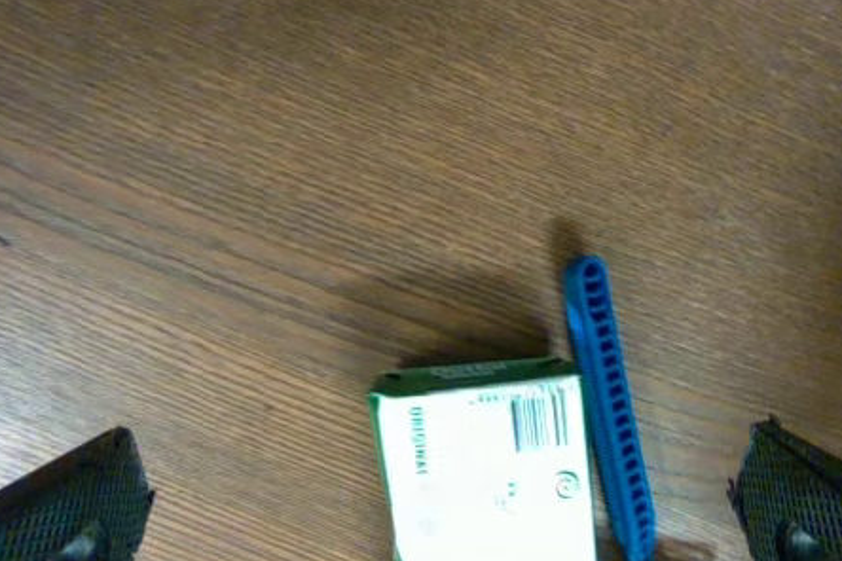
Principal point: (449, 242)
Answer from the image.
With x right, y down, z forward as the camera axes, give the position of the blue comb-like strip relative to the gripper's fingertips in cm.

(4.0, -2.3, 7.8)

